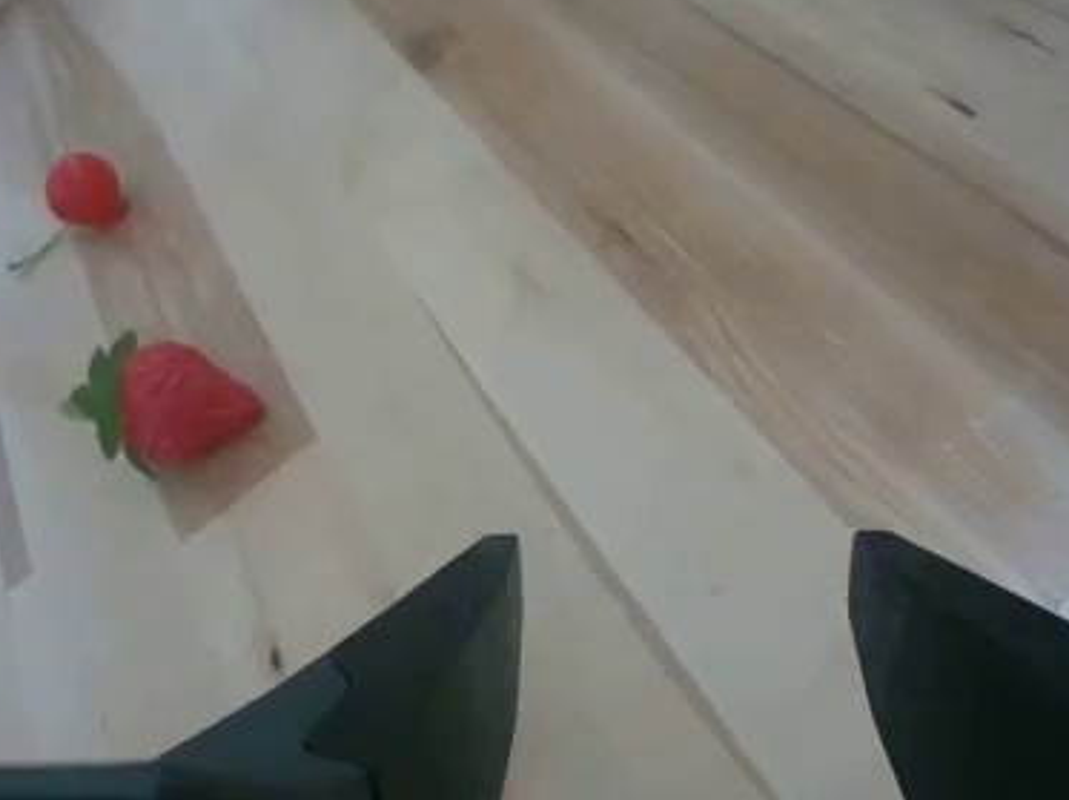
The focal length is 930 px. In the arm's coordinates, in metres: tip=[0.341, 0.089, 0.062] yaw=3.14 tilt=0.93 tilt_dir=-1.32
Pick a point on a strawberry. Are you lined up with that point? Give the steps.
Strawberry: pixel (173, 411)
Spot straight below the gripper: (794, 712)
Offset right in the picture ≈ -0.150 m
Offset up in the picture ≈ 0.084 m
Picture right, in the arm's axes = (cos(yaw), sin(yaw)) = (cos(3.14), sin(3.14)) = (-1.000, 0.002)
Picture up, in the arm's axes = (-sin(yaw), cos(yaw)) = (-0.002, -1.000)
Move = offset right * picture right + offset up * picture up = -0.150 * (-1.000, 0.002) + 0.084 * (-0.002, -1.000) = (0.150, -0.084) m
New position = tip + move = (0.341, 0.089) + (0.150, -0.084) = (0.491, 0.005) m
Length of the move = sqrt(0.150^2 + (-0.084)^2) = 0.172 m
Lined up (within 0.02 m)? 0.172 >= 0.02, so no
